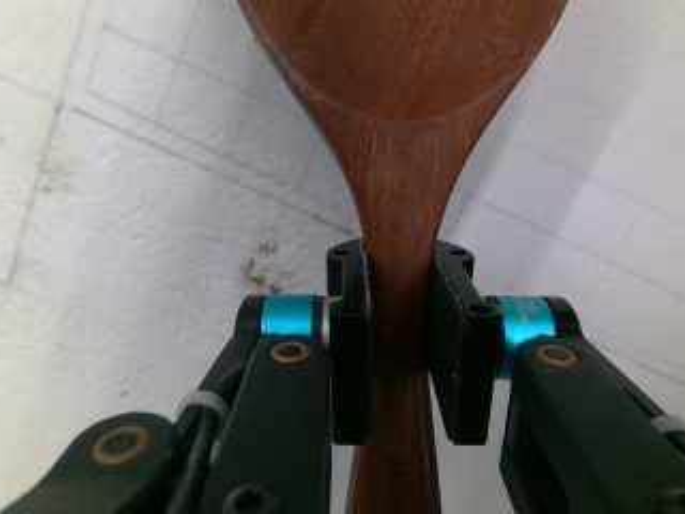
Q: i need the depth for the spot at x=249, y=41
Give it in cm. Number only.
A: 13.4
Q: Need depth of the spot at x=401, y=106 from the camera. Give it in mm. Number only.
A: 81
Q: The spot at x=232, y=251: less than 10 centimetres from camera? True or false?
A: false
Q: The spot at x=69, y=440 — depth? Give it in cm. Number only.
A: 16.4
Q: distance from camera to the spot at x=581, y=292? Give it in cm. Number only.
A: 14.1
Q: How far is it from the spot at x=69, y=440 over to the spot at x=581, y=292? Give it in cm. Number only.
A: 17.9
